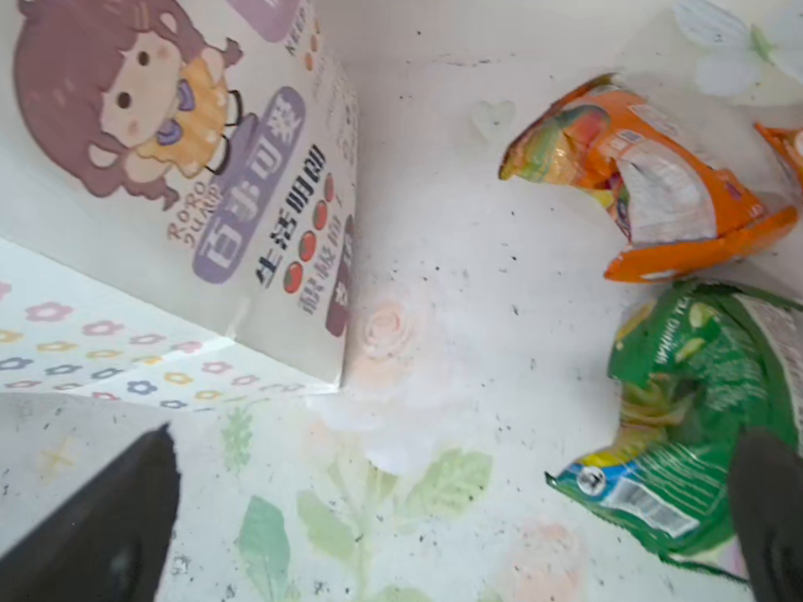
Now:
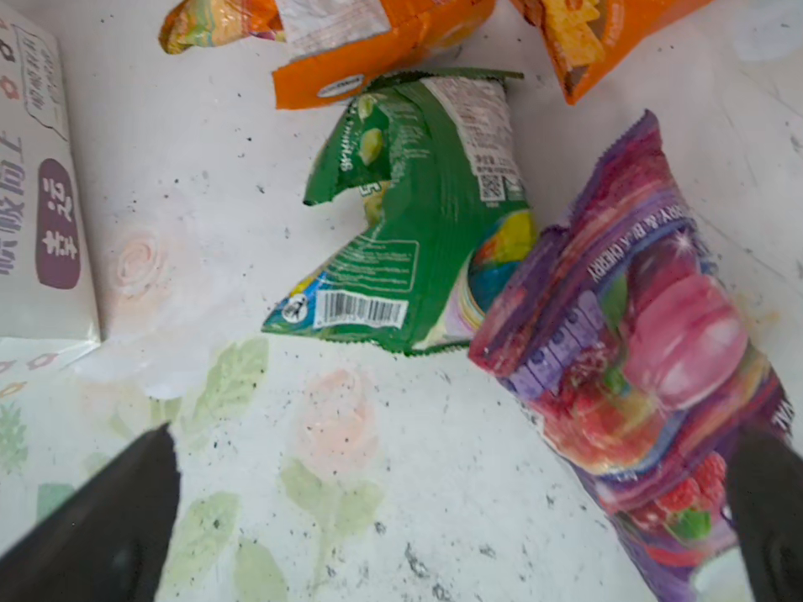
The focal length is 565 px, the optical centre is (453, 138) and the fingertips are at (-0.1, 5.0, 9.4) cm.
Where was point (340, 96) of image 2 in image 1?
[653, 279]
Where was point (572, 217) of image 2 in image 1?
out of view
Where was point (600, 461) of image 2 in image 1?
out of view
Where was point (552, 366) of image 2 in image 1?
out of view
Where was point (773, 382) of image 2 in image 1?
out of view
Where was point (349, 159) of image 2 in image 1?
[665, 354]
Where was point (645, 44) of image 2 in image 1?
out of view
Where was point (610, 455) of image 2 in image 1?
out of view
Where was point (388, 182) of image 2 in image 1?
[698, 392]
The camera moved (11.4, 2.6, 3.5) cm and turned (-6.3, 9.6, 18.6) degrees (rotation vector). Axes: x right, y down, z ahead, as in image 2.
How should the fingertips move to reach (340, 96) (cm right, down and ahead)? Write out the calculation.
In image 1: (653, 279)
Lens distortion: small
With the camera's turn undone = (653, 279) rotated by (6.3, -9.6, -18.6) degrees = (573, 159)
Parallax in x = 573 − 340 = 233 px
Pixels from centre = 573 − 453 = 120 px
Depth = (focal length × move right − pixels from centre × move ahead) / parallax = (565 × 11.4 − 120 × 3.5) / 233 = (6441 − 420) / 233 = 6021 / 233 = 25.8 cm
Right of the camera = (x − centre x) × depth / focal length = (340 − 453) × 25.8 / 565 = -5.2 cm
Down from the camera = (y − centre y) × depth / focal length = (96 − 138) × 25.8 / 565 = -1.9 cm
Offset = (right, down, depth) − fingertips = (-5.2, -1.9, 25.8) − (-0.1, 5.0, 9.4) = (-5.1, -6.9, 16.4) cm
Would closing now pinch that exact spot? no
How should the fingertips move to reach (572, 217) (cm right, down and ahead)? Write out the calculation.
In image 1: out of view, so can't triangulate
Depth by eye ≈ 19.8 cm
Right of the camera ≈ 4.1 cm
Down from the camera ≈ 2.6 cm
Offset = (right, down, depth) − fingertips = (4.1, 2.6, 19.8) − (-0.1, 5.0, 9.4) = (4.2, -2.4, 10.4) cm
Would closing now pinch that exact spot? no
